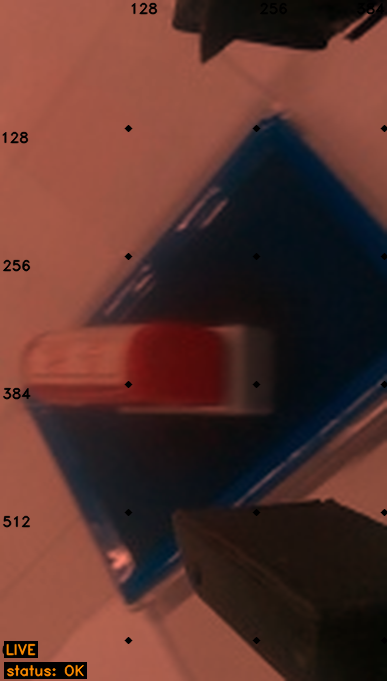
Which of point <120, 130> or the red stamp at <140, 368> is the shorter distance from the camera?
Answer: the red stamp at <140, 368>
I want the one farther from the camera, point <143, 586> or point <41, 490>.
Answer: point <41, 490>
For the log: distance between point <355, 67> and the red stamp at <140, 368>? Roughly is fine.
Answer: roughly 11 centimetres
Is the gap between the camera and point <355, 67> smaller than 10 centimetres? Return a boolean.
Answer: false
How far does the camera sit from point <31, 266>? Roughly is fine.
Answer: roughly 28 centimetres
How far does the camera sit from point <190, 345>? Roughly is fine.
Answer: roughly 18 centimetres
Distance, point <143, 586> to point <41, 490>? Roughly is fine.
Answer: roughly 7 centimetres
